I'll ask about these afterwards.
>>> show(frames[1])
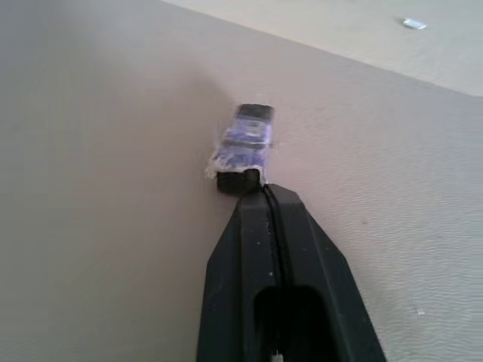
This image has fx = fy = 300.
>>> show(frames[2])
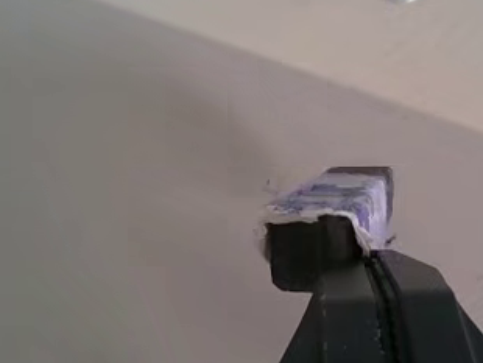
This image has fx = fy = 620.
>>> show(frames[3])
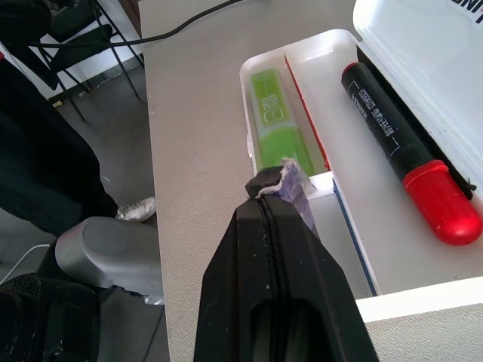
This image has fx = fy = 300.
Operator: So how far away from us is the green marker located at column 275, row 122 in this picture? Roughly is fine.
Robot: About 18cm.
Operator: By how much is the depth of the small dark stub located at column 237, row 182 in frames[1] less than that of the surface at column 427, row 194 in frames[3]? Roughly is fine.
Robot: 3cm.
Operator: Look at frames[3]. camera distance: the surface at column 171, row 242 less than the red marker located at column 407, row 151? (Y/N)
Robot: N.
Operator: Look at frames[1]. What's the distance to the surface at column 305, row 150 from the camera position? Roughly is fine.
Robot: About 12cm.
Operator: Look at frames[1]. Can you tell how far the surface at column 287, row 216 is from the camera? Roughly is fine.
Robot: About 7cm.
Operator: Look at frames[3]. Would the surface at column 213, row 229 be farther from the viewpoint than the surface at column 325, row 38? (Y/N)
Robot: N.
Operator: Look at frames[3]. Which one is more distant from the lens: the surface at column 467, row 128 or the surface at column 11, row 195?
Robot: The surface at column 11, row 195.
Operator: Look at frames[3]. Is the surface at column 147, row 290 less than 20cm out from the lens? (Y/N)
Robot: N.
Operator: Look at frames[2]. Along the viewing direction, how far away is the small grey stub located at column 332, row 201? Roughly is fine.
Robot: About 10cm.
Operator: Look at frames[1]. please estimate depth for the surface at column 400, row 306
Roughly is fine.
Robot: About 8cm.
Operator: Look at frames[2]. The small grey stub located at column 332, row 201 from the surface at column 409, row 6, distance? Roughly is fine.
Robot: About 17cm.
